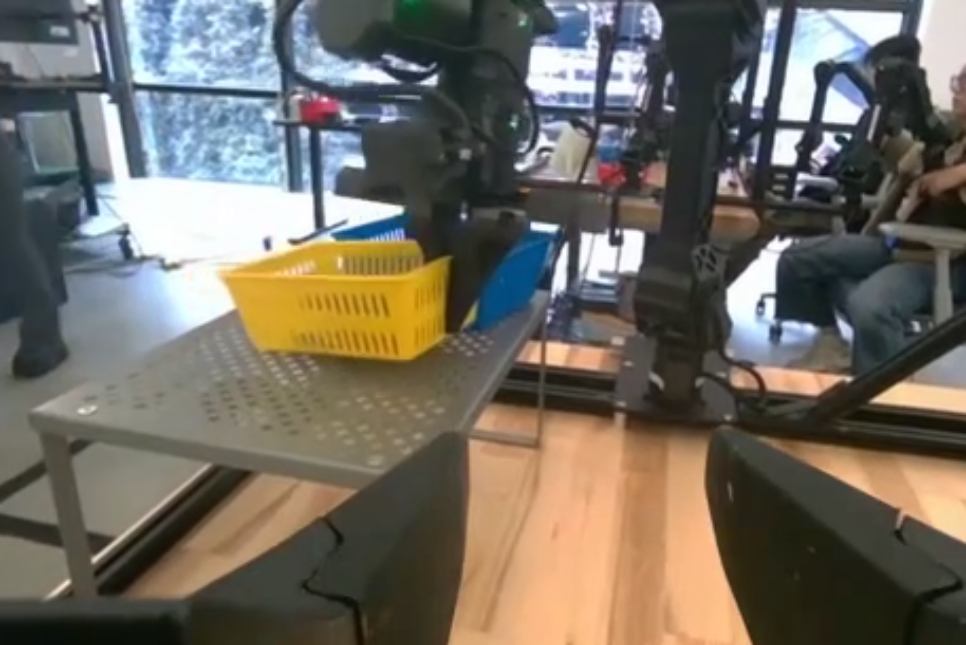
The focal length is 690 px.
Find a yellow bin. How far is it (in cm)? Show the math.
Pixel: (335, 299)
Opposite edges: (235, 301), (444, 301)
Apparent size = 444 - 235 = 209 px
Real size ≈ 13.8 cm
Depth = focal length · real size / apparent size = 690 · 13.8 / 209 = 45.6 cm
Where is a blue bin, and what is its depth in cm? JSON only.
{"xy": [514, 282], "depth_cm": 53.1}
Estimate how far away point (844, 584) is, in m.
0.07
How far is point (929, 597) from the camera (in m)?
0.06
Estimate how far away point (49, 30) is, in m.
3.75
